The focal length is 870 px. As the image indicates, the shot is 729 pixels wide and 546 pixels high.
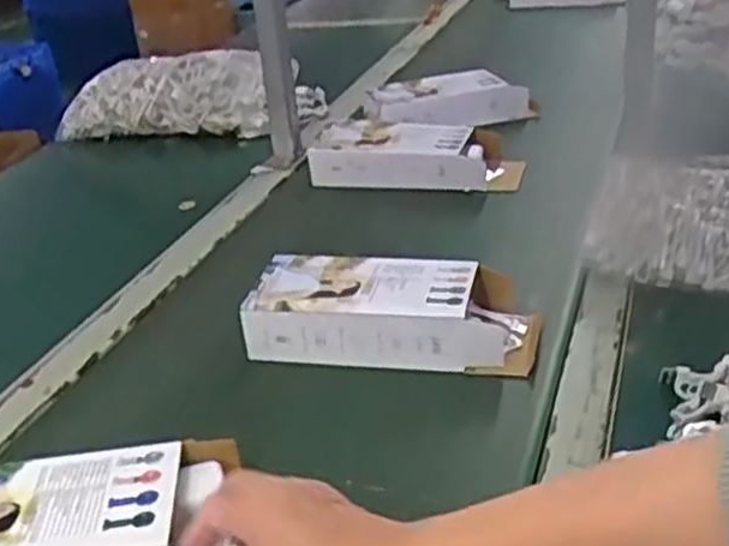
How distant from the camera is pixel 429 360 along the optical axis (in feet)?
2.34

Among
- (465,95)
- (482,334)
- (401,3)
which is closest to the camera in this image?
(482,334)

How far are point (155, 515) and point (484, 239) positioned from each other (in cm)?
60.4

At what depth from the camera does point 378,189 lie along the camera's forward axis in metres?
1.06

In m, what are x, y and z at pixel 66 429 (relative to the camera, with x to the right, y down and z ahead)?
(-0.239, 0.126, 0.704)

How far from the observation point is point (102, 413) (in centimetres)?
72.1

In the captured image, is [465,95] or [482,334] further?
[465,95]

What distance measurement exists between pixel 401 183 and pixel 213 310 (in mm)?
303

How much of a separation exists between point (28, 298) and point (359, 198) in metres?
0.39

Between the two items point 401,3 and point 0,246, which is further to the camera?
point 401,3

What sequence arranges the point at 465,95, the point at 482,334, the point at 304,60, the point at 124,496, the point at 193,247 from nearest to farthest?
the point at 124,496
the point at 482,334
the point at 193,247
the point at 465,95
the point at 304,60

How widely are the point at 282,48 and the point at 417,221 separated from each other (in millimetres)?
263

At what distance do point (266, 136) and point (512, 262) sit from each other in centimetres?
39.2

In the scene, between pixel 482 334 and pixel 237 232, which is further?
pixel 237 232

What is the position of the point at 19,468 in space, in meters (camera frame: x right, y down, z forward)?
(-0.223, 0.127, 0.566)

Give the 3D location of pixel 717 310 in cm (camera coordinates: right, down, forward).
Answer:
(31.3, 3.3, 76.1)

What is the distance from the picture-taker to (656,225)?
0.74 m

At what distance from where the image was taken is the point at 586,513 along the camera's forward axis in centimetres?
36.7

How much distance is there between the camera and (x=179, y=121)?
1265 mm

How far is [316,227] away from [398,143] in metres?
0.14

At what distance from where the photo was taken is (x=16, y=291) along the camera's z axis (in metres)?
0.93

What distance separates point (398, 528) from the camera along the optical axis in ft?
1.34

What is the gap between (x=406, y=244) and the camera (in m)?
1.05
